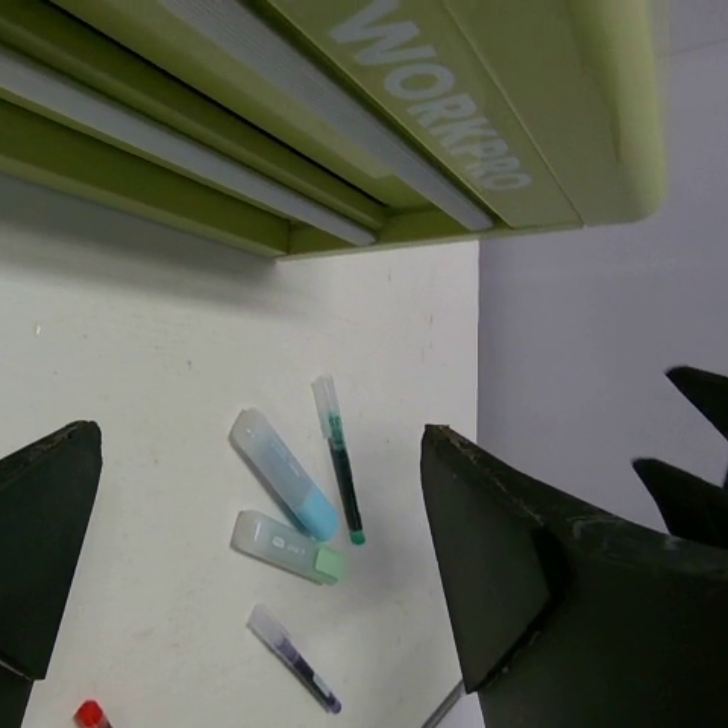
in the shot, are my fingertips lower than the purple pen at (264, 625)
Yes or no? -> No
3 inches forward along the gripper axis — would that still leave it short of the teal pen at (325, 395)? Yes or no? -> Yes
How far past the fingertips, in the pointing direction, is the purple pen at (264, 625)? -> 1.1 inches
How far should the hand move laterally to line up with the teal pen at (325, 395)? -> Right 1.5 inches
